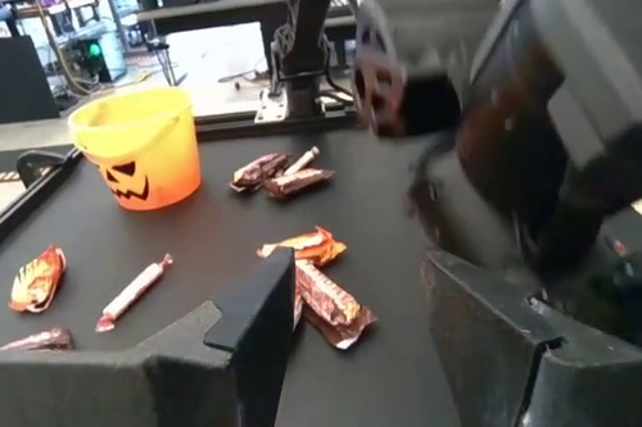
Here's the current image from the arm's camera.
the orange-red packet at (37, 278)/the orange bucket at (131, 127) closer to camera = orange-red packet
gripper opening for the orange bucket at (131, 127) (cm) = 12
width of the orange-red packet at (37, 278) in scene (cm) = 4
